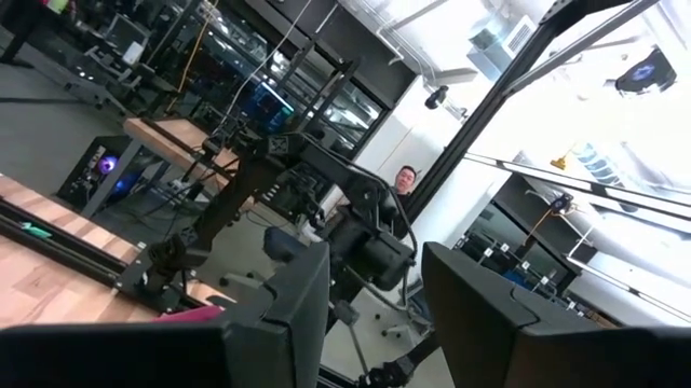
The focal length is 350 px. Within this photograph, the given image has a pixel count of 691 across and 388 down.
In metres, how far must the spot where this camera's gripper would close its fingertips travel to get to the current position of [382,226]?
0.461

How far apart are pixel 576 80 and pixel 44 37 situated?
5.253m

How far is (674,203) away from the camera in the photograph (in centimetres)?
212.3

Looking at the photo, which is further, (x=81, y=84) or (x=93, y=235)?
(x=81, y=84)

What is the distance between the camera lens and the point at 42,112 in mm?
3121

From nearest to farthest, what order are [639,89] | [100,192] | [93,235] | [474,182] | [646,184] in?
[93,235], [100,192], [639,89], [646,184], [474,182]

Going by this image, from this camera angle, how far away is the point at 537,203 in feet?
15.852

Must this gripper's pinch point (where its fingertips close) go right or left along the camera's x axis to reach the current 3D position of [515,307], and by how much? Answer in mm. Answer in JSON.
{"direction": "right", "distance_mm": 21}

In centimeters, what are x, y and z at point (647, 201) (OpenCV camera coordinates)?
(195.7, 2.3, 226.2)

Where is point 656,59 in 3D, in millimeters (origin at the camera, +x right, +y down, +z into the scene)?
(1850, -825, 2074)

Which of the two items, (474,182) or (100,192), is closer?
(100,192)

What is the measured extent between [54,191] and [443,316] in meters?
2.922

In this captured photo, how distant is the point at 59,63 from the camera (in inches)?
145.97

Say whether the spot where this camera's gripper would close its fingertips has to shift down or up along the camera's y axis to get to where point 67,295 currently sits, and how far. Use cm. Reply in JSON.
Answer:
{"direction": "down", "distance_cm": 15.3}

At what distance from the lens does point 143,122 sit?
1865 mm

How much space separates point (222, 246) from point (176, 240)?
100.03 inches

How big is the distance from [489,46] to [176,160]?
2361 mm

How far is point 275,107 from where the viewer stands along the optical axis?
338.3 cm

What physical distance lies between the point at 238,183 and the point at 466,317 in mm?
629

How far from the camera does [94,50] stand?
143.10 inches

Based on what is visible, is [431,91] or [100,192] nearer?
[100,192]

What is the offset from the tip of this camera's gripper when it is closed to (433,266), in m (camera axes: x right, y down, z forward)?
(0.013, 0.000, -0.014)

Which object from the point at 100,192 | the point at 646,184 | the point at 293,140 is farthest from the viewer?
the point at 646,184

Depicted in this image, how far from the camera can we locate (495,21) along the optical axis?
8.548 ft

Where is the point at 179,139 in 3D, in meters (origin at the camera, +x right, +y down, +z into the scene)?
(-0.972, -0.336, 2.017)

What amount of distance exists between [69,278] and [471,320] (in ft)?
2.607

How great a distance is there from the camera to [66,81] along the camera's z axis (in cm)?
372.6
